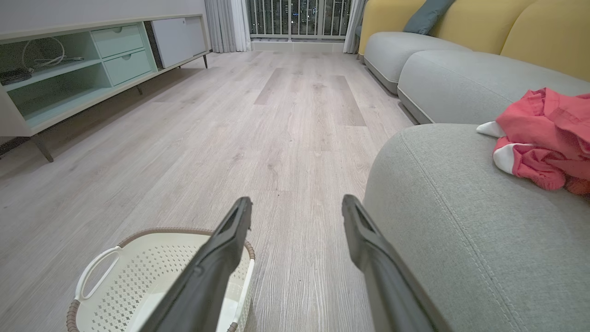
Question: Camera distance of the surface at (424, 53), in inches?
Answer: 55.3 in

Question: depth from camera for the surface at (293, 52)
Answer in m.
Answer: 3.648 m

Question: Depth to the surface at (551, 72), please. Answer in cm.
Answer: 87.5 cm

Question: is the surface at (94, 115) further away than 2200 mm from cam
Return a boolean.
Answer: false

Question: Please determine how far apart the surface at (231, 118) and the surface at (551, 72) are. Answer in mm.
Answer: 1546 mm

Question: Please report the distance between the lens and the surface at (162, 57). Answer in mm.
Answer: 1753 mm

